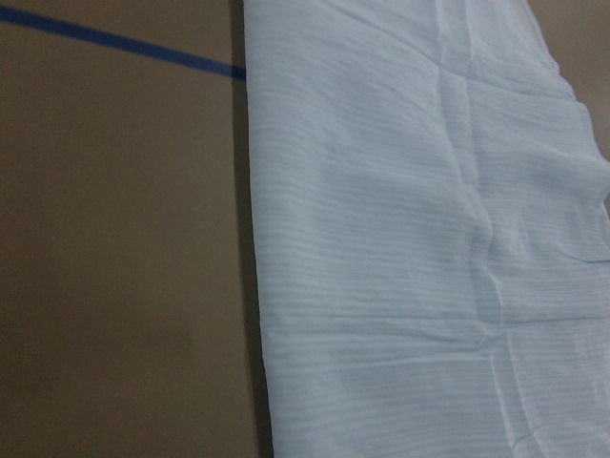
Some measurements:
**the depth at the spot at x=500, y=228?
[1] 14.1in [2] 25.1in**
[1] 14.1in

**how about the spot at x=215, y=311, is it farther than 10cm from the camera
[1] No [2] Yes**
[2] Yes

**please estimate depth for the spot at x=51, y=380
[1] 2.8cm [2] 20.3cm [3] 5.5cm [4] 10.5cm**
[2] 20.3cm

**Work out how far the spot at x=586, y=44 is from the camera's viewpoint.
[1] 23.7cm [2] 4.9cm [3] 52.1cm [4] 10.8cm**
[3] 52.1cm

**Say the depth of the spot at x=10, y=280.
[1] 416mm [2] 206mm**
[2] 206mm

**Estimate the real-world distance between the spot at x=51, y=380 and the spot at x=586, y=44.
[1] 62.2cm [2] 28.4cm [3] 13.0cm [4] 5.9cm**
[1] 62.2cm

